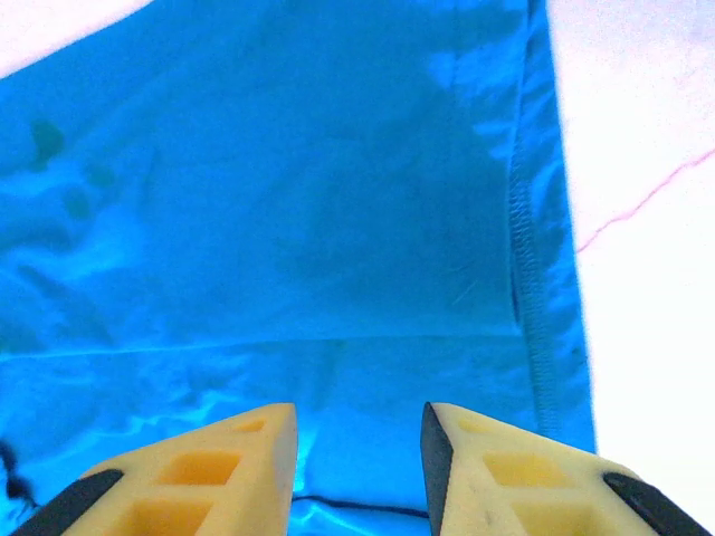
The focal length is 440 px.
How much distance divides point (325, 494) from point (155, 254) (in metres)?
0.146

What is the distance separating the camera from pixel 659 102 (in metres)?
0.121

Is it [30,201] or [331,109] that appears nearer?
[331,109]

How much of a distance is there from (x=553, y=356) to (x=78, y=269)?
0.207 metres

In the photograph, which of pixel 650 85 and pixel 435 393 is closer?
pixel 650 85

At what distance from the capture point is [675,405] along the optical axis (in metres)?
0.159

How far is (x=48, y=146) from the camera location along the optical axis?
17.3 cm

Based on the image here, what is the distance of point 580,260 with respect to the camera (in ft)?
0.476

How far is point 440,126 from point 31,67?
0.497 ft

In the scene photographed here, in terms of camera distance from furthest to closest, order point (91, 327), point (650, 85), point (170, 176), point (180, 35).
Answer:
point (91, 327)
point (170, 176)
point (180, 35)
point (650, 85)

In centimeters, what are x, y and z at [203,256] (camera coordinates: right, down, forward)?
(-6.2, -0.5, 17.9)

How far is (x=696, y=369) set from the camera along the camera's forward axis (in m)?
0.151

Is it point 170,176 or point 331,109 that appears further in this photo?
point 170,176

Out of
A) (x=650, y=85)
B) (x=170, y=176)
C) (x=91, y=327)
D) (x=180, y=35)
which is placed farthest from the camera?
(x=91, y=327)

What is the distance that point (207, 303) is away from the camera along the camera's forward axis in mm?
189

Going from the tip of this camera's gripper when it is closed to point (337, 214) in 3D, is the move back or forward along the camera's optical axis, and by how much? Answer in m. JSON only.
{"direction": "forward", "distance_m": 0.063}

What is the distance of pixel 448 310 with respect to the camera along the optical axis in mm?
163

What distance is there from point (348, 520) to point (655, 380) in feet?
0.518

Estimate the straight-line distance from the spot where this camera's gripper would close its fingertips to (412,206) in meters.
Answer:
0.080

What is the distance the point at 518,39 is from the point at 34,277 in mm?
229

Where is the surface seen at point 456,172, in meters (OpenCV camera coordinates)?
(0.032, -0.031, 0.140)

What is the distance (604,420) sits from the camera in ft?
0.554

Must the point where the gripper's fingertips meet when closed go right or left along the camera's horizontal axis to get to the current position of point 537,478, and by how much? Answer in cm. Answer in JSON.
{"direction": "right", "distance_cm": 2.8}

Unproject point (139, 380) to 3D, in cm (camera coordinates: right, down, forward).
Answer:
(-11.0, 5.7, 22.2)

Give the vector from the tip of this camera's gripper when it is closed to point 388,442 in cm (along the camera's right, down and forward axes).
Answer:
(1.3, 4.5, 10.4)

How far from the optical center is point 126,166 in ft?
0.553

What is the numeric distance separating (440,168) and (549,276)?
0.052 metres
